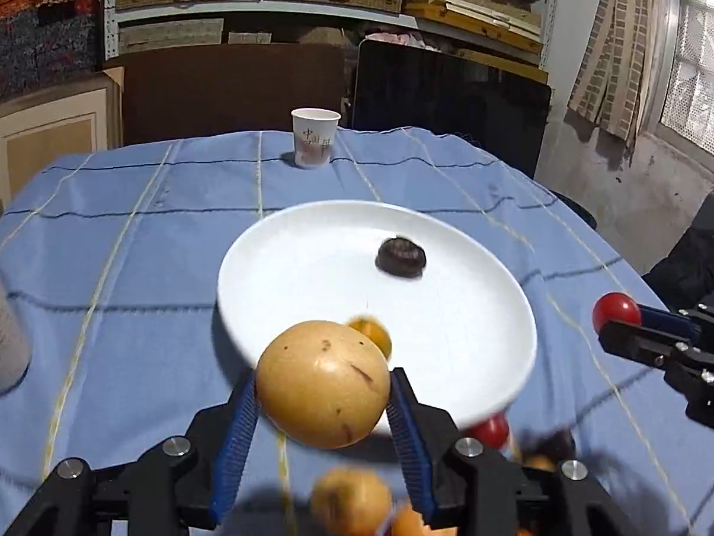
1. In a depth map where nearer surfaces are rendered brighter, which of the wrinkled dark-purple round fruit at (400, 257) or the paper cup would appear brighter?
The wrinkled dark-purple round fruit
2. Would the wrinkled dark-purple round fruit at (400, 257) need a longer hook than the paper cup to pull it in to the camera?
No
